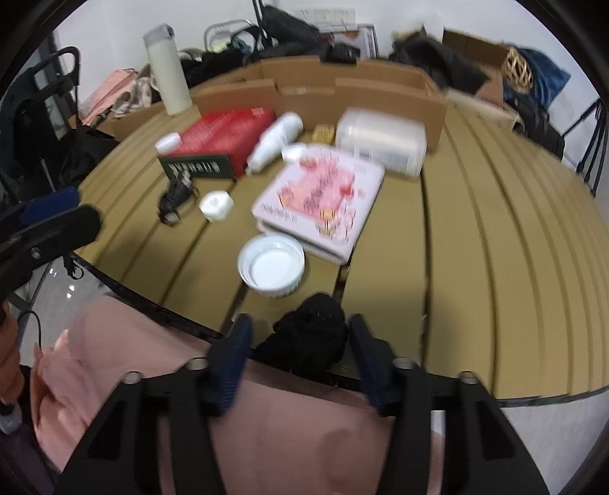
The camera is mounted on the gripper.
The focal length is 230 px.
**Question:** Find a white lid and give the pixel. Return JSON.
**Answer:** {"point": [271, 265]}

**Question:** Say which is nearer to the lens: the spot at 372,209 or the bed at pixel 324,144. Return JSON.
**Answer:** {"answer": null}

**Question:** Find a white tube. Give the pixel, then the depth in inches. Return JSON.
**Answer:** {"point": [276, 141], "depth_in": 8.4}

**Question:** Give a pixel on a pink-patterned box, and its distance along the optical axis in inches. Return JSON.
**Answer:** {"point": [320, 198], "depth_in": 6.5}

